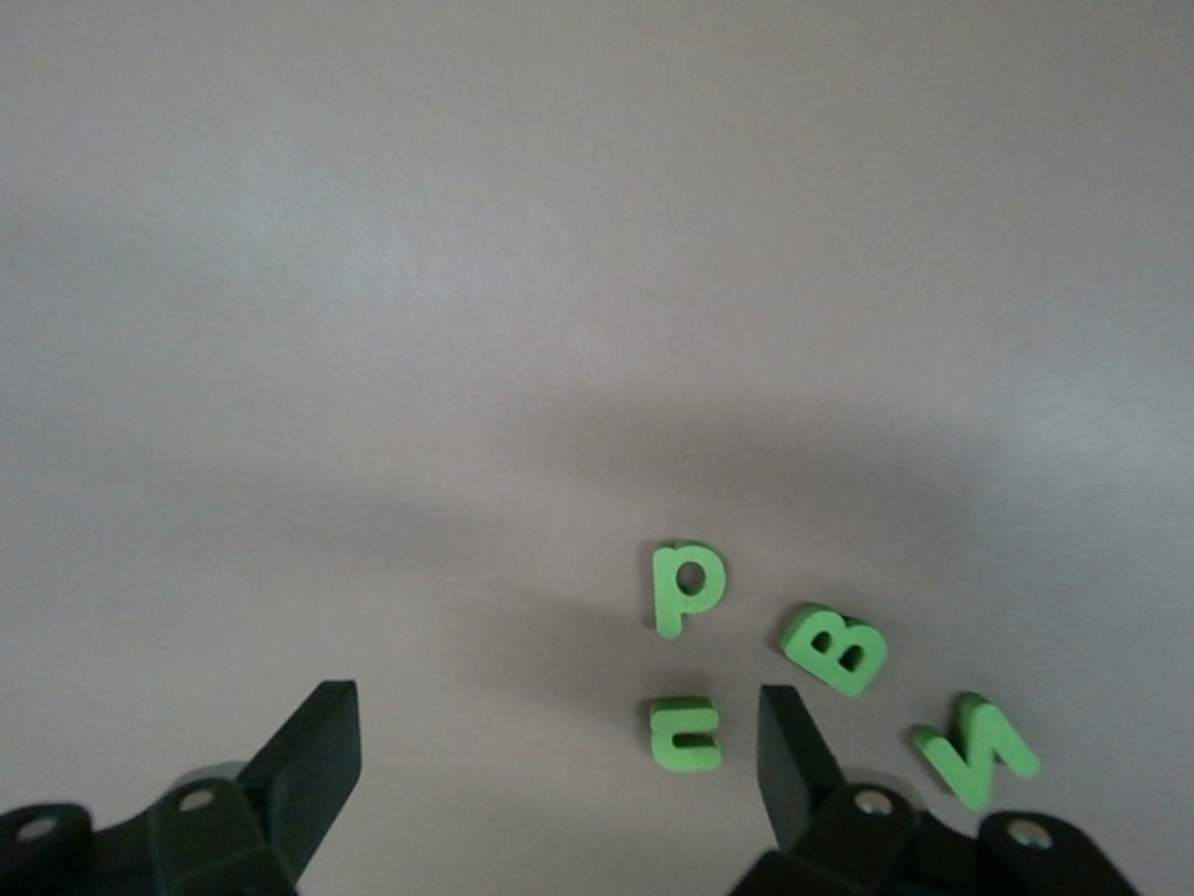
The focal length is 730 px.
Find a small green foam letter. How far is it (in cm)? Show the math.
Location: (678, 598)
Opposite edges: (655, 591), (722, 591)
Apparent size = 722 − 655 = 67 px
Physical size ≈ 2.3 cm
Distance from the camera = focal length × physical size ÷ apparent size = 730 × 2.3 ÷ 67 = 25.1 cm
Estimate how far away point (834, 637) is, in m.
0.25
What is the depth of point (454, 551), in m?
0.25
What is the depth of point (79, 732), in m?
0.27
